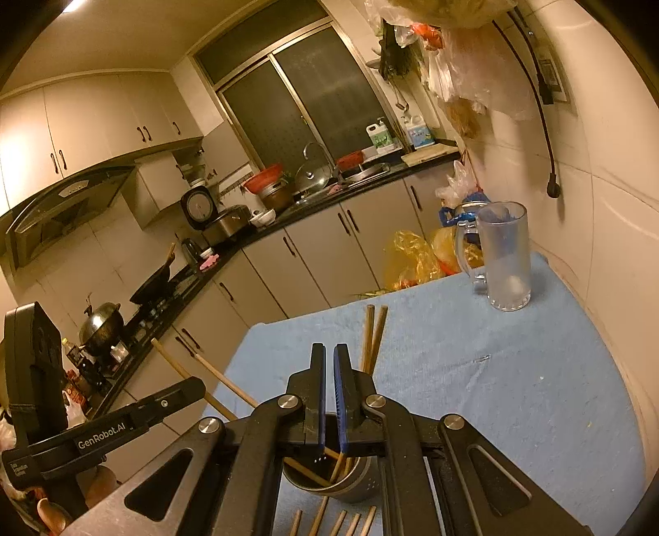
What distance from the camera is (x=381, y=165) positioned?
4.571 feet

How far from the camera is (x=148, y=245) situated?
1436 mm

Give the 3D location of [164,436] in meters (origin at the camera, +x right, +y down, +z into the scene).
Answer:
(-0.669, 0.626, 0.752)

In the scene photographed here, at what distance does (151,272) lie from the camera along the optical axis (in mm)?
1423

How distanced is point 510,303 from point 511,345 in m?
0.077

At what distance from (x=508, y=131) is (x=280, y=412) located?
2.546ft

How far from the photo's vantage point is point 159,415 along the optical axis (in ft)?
0.377

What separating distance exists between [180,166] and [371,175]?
1.506 m

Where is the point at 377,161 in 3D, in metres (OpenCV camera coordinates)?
(0.351, -0.836, 1.544)

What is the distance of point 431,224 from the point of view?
4.109 ft

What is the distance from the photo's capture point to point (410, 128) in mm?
1311

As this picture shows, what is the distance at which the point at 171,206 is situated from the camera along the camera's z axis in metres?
1.433

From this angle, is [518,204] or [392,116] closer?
[518,204]

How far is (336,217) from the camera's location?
1.354 metres

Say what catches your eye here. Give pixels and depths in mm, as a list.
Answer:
- holder [354, 480]: 167 mm
- mug [504, 256]: 278 mm

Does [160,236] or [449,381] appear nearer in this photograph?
[449,381]

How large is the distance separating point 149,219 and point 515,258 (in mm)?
1824
